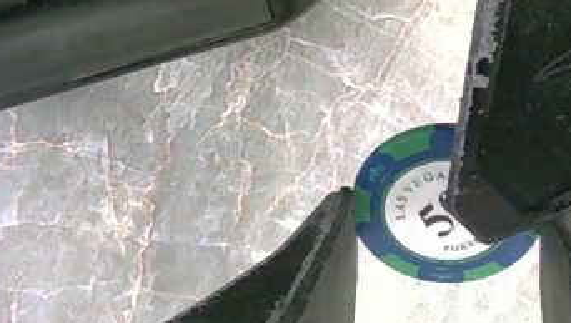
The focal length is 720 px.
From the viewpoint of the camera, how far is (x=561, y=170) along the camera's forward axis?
4.24 inches

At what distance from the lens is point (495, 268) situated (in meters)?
0.148

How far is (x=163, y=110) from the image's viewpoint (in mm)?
233

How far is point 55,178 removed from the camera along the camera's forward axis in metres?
0.235

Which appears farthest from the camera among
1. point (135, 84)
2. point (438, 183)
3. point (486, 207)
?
point (135, 84)

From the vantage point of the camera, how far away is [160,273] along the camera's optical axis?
0.245 metres

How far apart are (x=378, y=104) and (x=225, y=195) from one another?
57 millimetres

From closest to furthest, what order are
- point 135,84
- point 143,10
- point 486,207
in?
point 486,207
point 143,10
point 135,84

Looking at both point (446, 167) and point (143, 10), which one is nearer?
point (446, 167)

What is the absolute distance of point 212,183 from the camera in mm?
240

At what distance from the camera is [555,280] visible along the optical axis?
10.6cm

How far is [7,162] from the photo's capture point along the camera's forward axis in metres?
0.233

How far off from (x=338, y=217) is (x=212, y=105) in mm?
115

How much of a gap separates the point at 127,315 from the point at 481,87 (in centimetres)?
17.3

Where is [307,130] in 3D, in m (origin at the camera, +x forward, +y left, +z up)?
(0.239, -0.008, 0.010)

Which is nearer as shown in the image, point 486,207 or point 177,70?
point 486,207

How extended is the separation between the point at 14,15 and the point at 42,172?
0.169 feet

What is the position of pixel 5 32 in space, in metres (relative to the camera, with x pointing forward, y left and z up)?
(0.202, 0.068, 0.033)

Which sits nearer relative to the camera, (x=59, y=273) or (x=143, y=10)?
(x=143, y=10)

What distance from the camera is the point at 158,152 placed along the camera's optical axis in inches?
9.30

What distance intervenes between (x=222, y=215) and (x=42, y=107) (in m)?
0.061

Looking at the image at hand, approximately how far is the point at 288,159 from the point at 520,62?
0.481 ft

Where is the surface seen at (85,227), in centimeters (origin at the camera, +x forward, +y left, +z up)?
(23.9, 5.8, -1.9)
